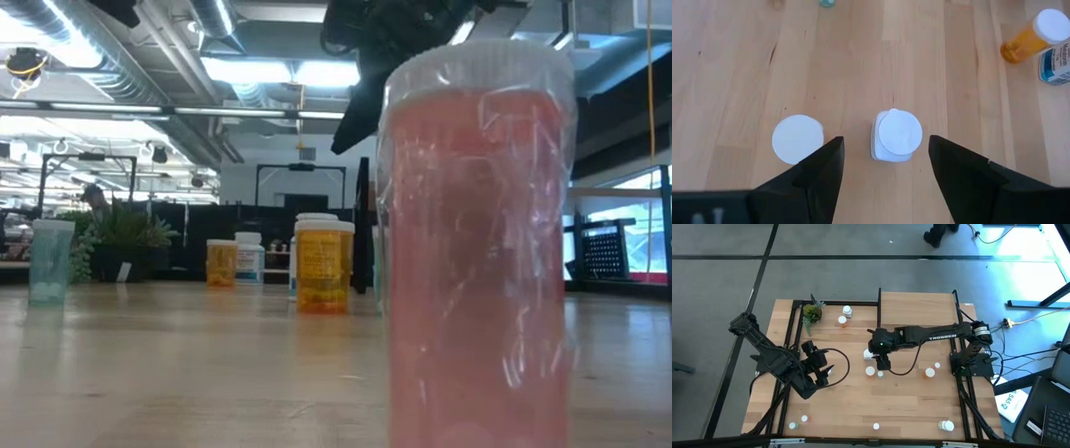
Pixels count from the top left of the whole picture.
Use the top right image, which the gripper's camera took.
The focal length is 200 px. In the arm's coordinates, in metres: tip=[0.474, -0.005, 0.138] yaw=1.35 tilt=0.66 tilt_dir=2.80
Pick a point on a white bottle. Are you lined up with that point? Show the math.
White bottle: at (896, 137)
Where the gripper would land if lowered vertically: (873, 156)
Gap right in the image ≈ 0.017 m
Gap up in the image ≈ 0.014 m
Image right, in the arm's axes = (cos(yaw), sin(yaw)) = (cos(1.35), sin(1.35)) = (0.219, 0.976)
Image up, in the arm's axes = (-sin(yaw), cos(yaw)) = (-0.976, 0.219)
Move = gap right · image right + gap up · image up = 0.017 · (0.219, 0.976) + 0.014 · (-0.976, 0.219) = (-0.010, 0.020) m
New position = tip + move = (0.474, -0.005) + (-0.010, 0.020) = (0.464, 0.015) m
Distance to move = √((-0.010)² + 0.020²) = 0.022 m
Lined up (within 0.02 m)? 0.022 ≥ 0.02, so no
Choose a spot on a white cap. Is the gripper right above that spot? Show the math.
White cap: at (796, 139)
Where the gripper would land if lowered vertically: (873, 156)
Gap right in the image ≈ -0.071 m
Gap up in the image ≈ 0.014 m
Image right, in the arm's axes = (cos(yaw), sin(yaw)) = (cos(1.35), sin(1.35)) = (0.219, 0.976)
Image up, in the arm's axes = (-sin(yaw), cos(yaw)) = (-0.976, 0.219)
Move = gap right · image right + gap up · image up = -0.071 · (0.219, 0.976) + 0.014 · (-0.976, 0.219) = (-0.029, -0.066) m
New position = tip + move = (0.474, -0.005) + (-0.029, -0.066) = (0.445, -0.071) m
Distance to move = √((-0.029)² + (-0.066)²) = 0.072 m
Lined up (within 0.02 m)? 0.072 ≥ 0.02, so no
